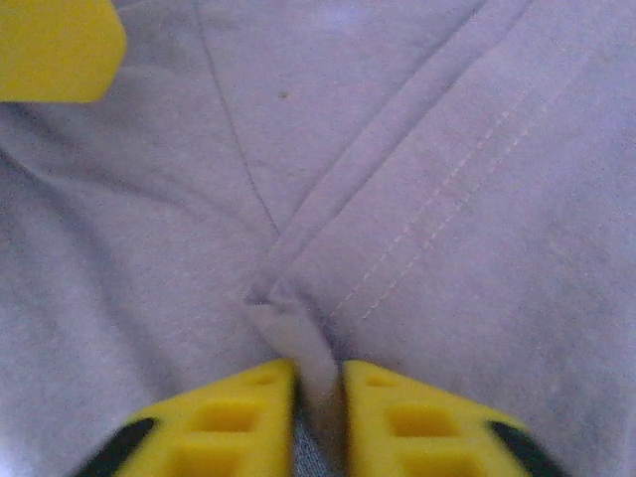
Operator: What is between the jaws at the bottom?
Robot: It is a fold of greyish-purple fabric.
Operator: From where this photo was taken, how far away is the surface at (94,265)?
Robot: 0.105 metres.
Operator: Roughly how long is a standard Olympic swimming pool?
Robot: A standard Olympic swimming pool is 50 metres long.
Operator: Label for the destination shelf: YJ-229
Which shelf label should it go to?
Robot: It should go to the shelf labelled YJ-229.
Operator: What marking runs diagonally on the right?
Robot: There are two parallel rows of pale stitching.
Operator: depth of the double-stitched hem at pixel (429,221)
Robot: 0.104 metres.
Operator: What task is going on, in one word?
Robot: Grasping
